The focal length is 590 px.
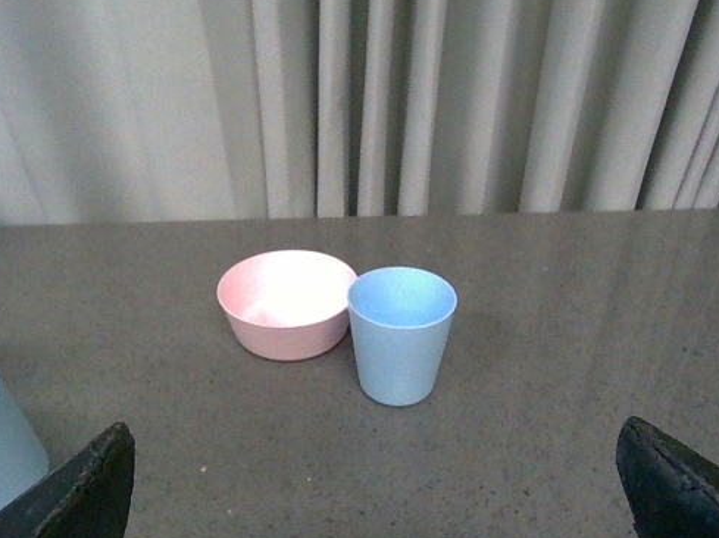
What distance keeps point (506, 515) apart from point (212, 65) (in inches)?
20.19

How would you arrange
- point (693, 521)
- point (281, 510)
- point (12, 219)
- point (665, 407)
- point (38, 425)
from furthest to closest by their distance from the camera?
1. point (12, 219)
2. point (665, 407)
3. point (38, 425)
4. point (281, 510)
5. point (693, 521)

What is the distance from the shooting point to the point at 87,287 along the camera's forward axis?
577 millimetres

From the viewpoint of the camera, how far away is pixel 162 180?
2.282 ft

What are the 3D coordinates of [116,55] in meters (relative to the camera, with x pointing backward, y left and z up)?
(-0.617, 0.257, 0.226)

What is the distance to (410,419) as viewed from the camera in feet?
1.386

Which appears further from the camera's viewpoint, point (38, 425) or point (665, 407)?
point (665, 407)

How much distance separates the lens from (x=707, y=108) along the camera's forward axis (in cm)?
66.2

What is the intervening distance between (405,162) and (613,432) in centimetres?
39.0

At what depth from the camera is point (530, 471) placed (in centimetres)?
38.3

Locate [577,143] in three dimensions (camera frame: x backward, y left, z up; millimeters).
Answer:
(-708, -253, 146)

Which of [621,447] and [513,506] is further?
[513,506]

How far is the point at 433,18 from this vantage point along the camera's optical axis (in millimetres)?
596

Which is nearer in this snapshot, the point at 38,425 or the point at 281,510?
the point at 281,510

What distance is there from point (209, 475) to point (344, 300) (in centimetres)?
19.7

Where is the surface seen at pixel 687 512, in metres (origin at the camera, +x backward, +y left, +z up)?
(-0.083, -0.046, -0.035)

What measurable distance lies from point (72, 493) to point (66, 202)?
0.713 meters

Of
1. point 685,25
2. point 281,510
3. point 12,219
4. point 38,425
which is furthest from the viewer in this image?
point 12,219

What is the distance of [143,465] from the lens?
14.90 inches

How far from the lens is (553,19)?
63.7 centimetres

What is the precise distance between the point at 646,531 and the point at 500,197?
0.688 metres

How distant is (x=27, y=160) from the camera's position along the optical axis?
0.662 m

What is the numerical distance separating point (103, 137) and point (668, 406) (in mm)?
629
